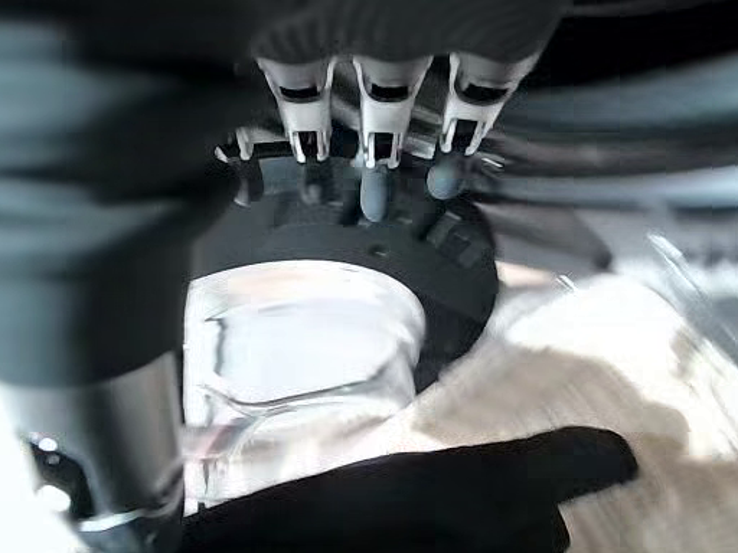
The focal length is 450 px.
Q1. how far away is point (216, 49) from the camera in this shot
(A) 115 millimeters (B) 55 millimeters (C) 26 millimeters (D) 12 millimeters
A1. B

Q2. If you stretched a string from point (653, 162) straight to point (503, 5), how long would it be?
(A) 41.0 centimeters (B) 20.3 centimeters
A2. B

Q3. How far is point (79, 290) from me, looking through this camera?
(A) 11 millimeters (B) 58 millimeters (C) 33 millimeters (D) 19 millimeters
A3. B

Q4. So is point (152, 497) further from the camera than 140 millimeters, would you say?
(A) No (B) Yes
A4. A

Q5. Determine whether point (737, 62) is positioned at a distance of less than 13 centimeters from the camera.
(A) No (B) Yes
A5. A

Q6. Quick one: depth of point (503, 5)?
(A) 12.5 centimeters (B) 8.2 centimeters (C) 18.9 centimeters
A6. B

